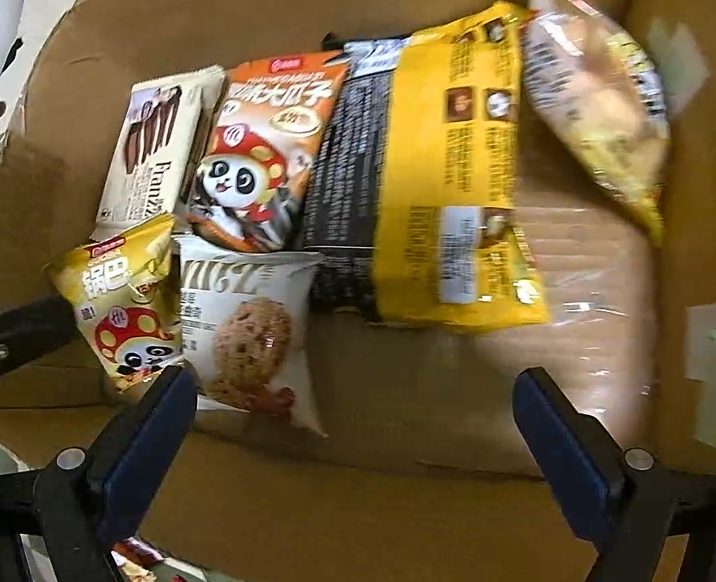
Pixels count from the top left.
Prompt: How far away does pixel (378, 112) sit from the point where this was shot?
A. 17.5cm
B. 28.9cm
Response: A

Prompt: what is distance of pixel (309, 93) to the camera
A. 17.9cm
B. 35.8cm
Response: A

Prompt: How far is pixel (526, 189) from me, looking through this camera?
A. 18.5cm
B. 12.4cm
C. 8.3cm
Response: A

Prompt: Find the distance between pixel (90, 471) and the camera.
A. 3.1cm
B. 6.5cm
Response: B

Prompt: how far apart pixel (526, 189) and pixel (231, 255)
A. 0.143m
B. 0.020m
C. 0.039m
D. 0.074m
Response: A

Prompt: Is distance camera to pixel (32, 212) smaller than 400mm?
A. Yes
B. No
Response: A

